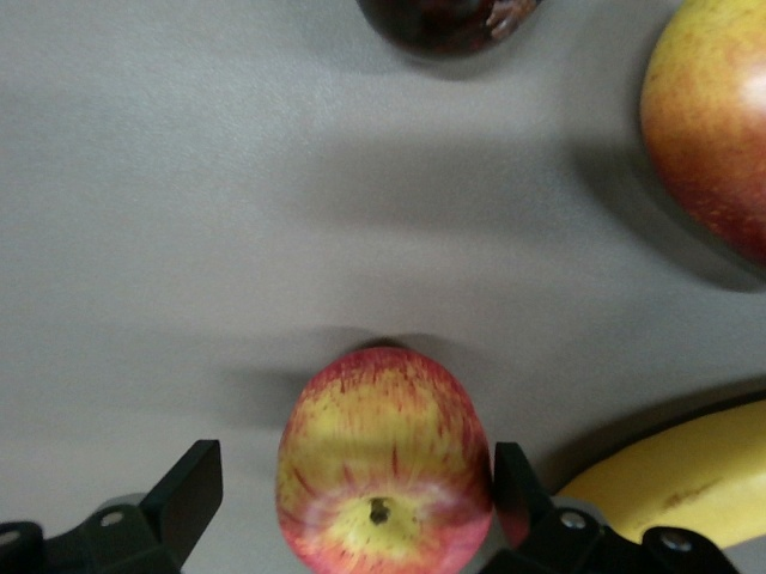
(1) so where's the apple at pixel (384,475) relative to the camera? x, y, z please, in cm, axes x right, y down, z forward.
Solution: (-0.1, 5.1, 12.9)
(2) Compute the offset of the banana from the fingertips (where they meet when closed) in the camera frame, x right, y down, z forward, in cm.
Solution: (12.1, 0.4, 0.0)
